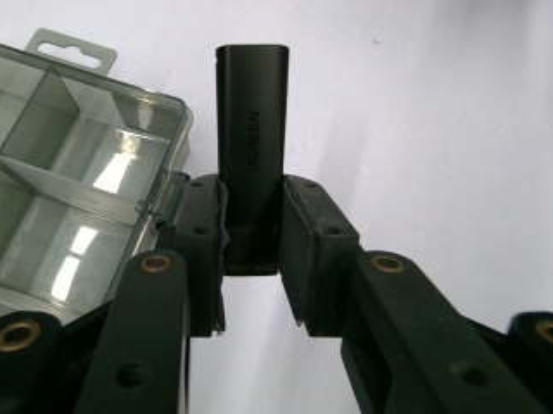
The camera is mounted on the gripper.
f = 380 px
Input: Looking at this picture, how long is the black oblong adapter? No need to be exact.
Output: Estimated 0.06 m.
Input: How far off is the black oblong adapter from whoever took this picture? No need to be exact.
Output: Approximately 0.09 m.
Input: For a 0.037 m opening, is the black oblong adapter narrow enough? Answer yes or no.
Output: yes
